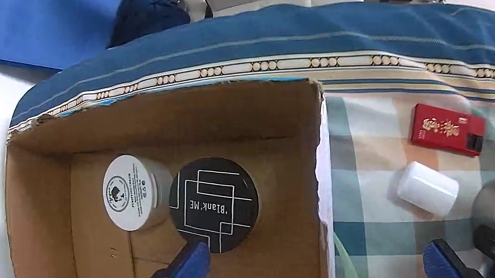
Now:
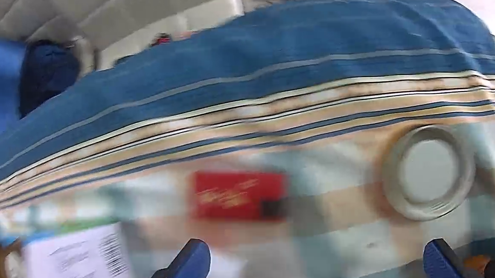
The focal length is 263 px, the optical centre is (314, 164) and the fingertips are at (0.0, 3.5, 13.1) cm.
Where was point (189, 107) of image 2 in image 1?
[417, 54]
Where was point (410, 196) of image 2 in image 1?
out of view
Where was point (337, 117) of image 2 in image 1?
out of view
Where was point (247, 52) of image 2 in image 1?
[458, 29]
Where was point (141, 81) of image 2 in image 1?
[369, 22]
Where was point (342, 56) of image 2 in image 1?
out of view
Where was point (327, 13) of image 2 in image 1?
out of view
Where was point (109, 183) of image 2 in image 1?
[336, 97]
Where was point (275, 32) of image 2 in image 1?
[473, 23]
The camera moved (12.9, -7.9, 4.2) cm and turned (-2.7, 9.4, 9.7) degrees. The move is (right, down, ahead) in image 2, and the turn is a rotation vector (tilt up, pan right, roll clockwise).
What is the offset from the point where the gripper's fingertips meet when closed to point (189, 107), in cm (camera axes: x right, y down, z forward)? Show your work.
Match in image 1: (417, 54)
Lens distortion: too large to triangulate
Depth ≈ 17.0 cm
Right of the camera ≈ -9.0 cm
Down from the camera ≈ -4.1 cm
From the fingertips = (right, down, depth) - fingertips = (-9.0, -4.1, 17.0) - (0.0, 3.5, 13.1) = (-9.0, -7.6, 3.9) cm
Between the fingers? no
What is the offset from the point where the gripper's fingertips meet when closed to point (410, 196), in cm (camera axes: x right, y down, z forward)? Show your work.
Match in image 1: out of view, so can't triangulate
Depth ≈ 18.1 cm
Right of the camera ≈ 6.9 cm
Down from the camera ≈ 2.3 cm
From the fingertips = (right, down, depth) - fingertips = (6.9, 2.3, 18.1) - (0.0, 3.5, 13.1) = (6.9, -1.2, 5.0) cm
Between the fingers? no
